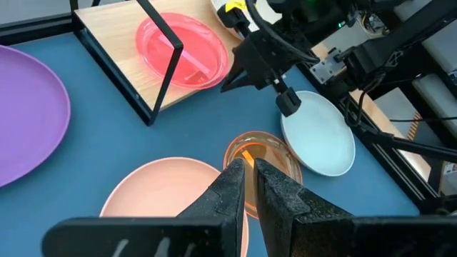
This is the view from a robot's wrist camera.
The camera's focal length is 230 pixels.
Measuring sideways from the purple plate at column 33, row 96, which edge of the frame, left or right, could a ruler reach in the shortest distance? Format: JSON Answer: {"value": "left"}
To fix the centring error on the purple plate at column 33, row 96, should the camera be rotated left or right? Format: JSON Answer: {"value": "left"}
